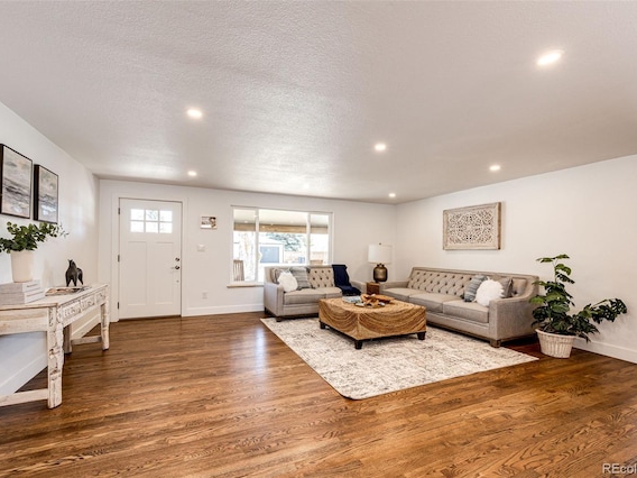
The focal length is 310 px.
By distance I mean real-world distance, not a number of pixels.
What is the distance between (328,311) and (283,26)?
358 centimetres

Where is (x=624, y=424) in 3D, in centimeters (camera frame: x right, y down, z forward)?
(217, 132, 218)

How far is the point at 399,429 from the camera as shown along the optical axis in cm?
210

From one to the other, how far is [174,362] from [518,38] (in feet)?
12.5

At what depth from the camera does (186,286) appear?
5.36 m

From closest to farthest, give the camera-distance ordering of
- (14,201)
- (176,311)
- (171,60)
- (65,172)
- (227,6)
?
(227,6) < (171,60) < (14,201) < (65,172) < (176,311)

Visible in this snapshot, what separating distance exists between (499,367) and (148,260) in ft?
17.2

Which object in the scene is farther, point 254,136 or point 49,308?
point 254,136

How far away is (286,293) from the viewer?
5175 millimetres

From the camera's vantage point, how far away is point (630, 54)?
5.40ft

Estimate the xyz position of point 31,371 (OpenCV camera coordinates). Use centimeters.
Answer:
(-262, 122, 277)

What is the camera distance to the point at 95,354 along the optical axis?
135 inches

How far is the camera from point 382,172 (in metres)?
4.24

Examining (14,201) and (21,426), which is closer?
(21,426)

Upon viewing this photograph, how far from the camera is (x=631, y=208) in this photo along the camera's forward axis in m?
3.44

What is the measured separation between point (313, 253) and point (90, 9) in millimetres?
5426

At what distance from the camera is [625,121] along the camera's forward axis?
2.54m

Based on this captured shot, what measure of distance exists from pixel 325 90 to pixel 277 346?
118 inches

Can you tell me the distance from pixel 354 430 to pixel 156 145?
322cm

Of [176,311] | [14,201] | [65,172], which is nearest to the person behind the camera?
[14,201]

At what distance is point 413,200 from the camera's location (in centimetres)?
662

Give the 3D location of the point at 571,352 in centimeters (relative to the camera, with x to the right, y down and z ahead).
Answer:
(306, 138, 372)
